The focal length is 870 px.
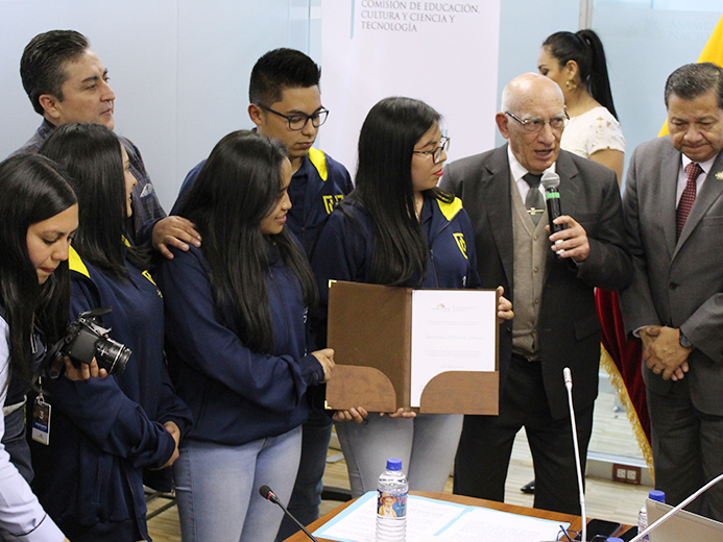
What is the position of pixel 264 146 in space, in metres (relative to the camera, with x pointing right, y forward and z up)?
(-0.26, 2.33, 0.34)

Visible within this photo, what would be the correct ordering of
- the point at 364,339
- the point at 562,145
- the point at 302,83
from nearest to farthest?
1. the point at 364,339
2. the point at 302,83
3. the point at 562,145

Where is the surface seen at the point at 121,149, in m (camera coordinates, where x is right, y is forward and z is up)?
(-0.60, 2.14, 0.30)

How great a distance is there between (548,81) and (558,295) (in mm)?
687

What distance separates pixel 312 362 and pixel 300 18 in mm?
2366

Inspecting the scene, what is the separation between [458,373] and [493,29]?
6.48 ft

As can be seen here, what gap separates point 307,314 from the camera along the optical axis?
8.22 feet

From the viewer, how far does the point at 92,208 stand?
2.08 m

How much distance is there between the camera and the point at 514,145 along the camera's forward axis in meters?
2.82

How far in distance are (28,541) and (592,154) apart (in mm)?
2666

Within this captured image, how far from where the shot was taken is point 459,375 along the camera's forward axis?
7.98 ft

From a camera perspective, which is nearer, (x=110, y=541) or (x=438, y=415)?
(x=110, y=541)

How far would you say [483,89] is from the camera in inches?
152

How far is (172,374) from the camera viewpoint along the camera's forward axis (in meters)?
2.39

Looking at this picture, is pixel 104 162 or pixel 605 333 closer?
pixel 104 162

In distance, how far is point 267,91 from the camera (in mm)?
2888

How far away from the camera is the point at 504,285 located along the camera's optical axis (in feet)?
9.03

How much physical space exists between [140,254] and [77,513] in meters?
0.66

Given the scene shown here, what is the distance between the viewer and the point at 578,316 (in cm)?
276

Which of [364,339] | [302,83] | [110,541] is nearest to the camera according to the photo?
[110,541]

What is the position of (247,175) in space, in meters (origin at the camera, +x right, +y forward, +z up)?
(-0.30, 2.28, 0.25)

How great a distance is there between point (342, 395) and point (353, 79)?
1.89m

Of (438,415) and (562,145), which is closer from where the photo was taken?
(438,415)
